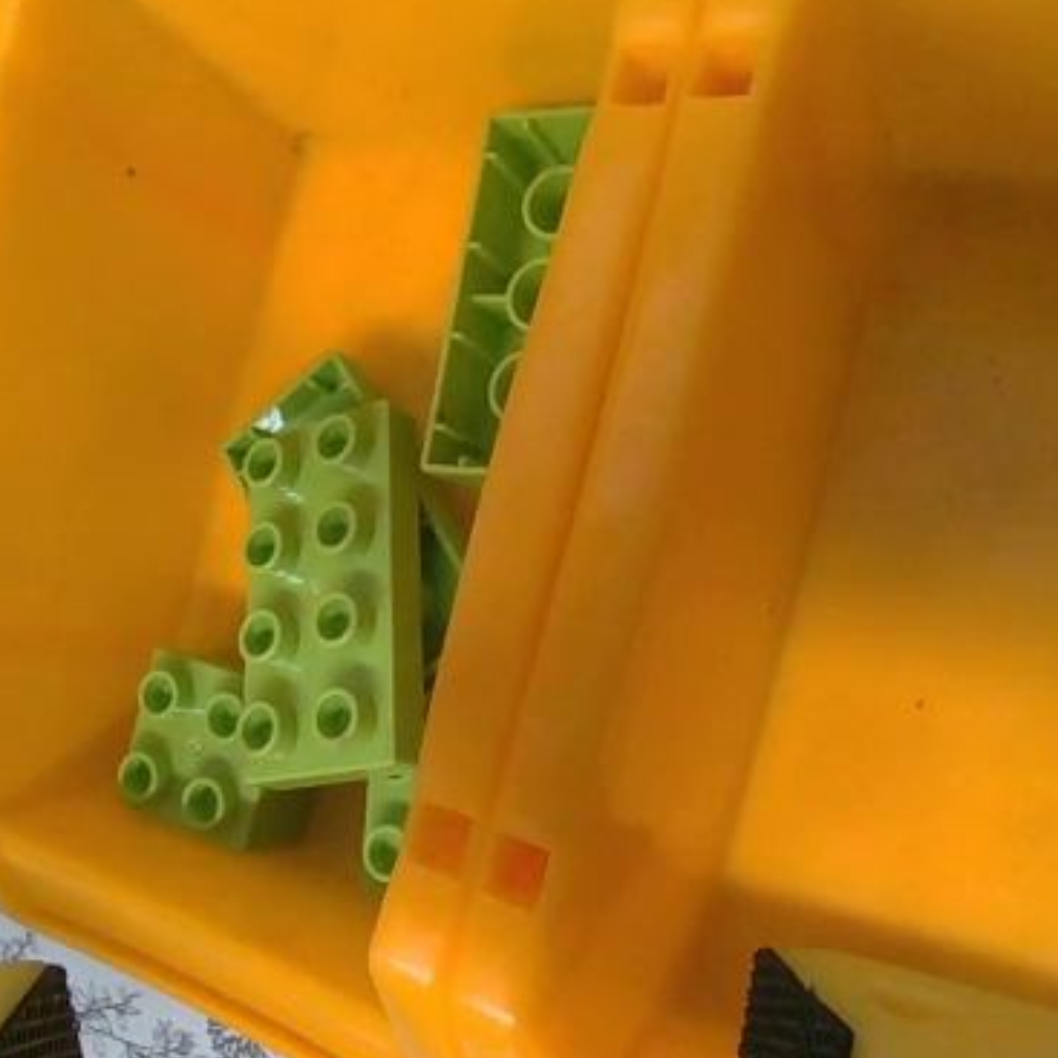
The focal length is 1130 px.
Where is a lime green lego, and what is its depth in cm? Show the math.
Location: (534, 148)
Endpoints: (440, 473), (544, 110)
Size in the image = sqrt((544 - 440)**2 + (473 - 110)**2) = 378 px
True size ~ 6.4 cm
Distance = focal length * true size / size in the image = 1130 * 6.4 / 378 = 19.1 cm
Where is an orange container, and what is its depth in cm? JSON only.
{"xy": [886, 609], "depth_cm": 17.5}
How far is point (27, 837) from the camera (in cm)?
20.3
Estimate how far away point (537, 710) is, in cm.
12.2
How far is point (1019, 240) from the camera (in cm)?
17.2
